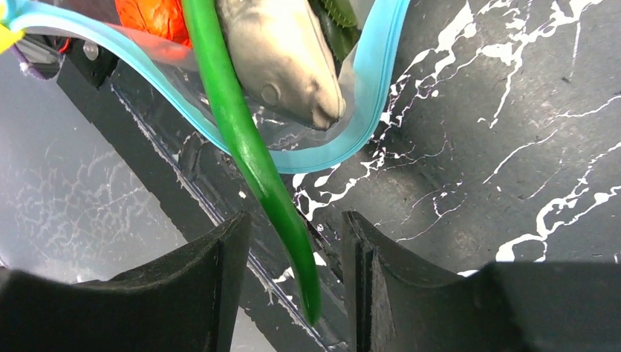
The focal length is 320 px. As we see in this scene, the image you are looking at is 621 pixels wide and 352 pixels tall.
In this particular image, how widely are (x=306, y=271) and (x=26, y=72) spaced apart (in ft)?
1.473

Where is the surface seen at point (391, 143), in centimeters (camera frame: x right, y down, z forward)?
(6.1, -2.5, 24.3)

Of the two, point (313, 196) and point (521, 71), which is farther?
point (313, 196)

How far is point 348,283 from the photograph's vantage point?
0.422 feet

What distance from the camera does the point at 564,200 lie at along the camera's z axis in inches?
8.23

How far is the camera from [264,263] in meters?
0.317

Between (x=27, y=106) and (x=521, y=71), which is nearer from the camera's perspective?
(x=521, y=71)

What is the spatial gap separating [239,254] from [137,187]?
284 millimetres

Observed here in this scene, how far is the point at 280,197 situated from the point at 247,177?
0.051 feet

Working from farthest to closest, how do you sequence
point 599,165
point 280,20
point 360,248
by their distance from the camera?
1. point 599,165
2. point 280,20
3. point 360,248

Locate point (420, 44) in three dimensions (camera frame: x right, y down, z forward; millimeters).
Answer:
(75, -90, 219)

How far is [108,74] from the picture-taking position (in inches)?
13.15

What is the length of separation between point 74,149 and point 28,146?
9.5 centimetres

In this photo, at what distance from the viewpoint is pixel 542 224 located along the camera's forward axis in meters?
0.217

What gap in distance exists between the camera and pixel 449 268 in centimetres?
24.9

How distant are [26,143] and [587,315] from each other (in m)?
0.563

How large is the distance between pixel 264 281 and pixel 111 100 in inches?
9.80

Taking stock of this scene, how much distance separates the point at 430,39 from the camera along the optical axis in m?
0.216

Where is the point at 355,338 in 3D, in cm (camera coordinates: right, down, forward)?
(1.6, 5.6, 11.1)

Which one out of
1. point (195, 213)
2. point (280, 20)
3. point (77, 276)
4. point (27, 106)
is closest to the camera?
point (280, 20)

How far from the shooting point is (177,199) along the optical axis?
0.339 metres

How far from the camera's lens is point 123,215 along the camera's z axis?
15.01 inches

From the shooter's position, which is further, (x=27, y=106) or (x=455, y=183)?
(x=27, y=106)
